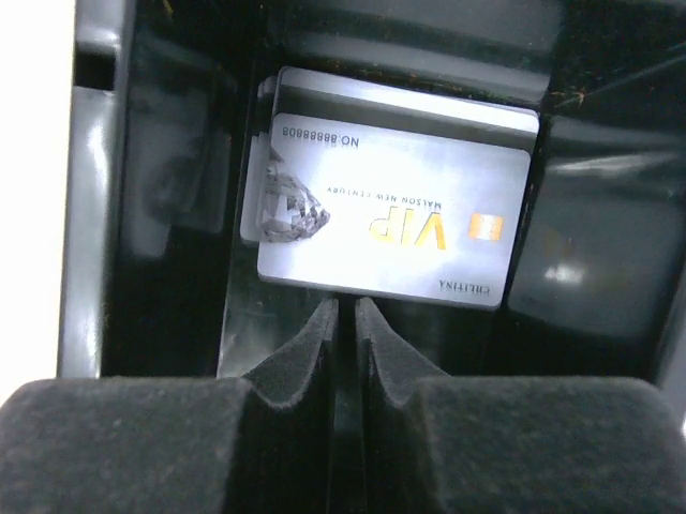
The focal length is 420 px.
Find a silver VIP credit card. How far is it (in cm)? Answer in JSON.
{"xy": [377, 211], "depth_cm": 14.5}
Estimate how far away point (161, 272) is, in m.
0.095
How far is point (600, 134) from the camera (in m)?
0.118
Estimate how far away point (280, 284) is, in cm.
14.9
